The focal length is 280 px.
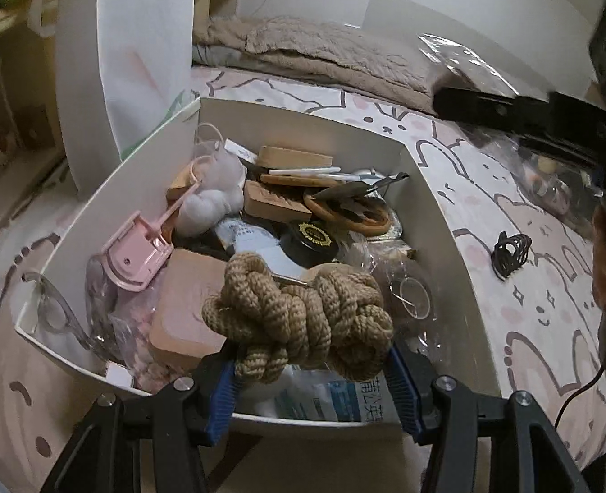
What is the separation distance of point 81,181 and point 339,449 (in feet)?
1.339

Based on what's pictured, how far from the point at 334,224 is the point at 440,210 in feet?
0.320

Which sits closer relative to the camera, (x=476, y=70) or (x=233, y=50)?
(x=476, y=70)

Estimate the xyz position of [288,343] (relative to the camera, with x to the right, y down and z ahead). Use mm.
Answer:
(-5, 33, 91)

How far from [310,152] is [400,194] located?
122 mm

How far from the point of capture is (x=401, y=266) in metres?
0.178

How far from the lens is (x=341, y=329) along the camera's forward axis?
0.095m

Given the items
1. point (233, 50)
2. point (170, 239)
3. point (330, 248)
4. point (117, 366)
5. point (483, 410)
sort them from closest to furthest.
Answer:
point (483, 410), point (117, 366), point (170, 239), point (330, 248), point (233, 50)

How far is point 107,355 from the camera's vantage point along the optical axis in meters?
0.136

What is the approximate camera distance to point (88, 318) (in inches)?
5.31

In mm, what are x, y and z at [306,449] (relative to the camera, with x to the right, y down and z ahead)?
(1, 152, 168)

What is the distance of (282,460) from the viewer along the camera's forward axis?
6.24 inches

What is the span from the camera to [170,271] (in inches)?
5.91

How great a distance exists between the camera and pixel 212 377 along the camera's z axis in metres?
0.079

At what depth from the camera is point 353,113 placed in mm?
619

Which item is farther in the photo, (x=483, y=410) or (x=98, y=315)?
(x=98, y=315)

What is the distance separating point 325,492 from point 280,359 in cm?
15.2
